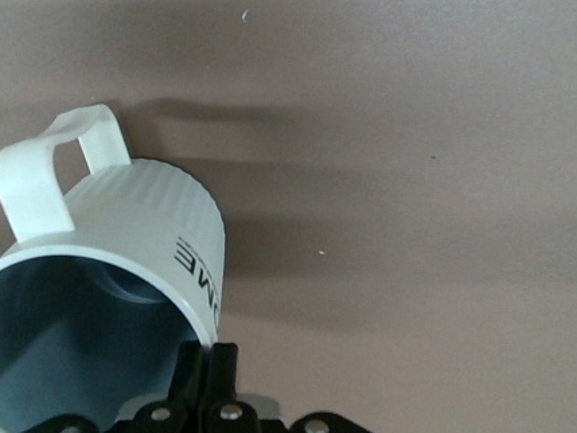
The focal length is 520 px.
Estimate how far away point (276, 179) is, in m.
0.234
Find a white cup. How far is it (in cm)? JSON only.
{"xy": [74, 324], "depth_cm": 21.8}
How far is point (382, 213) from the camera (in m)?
0.234
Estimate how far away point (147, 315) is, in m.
0.244
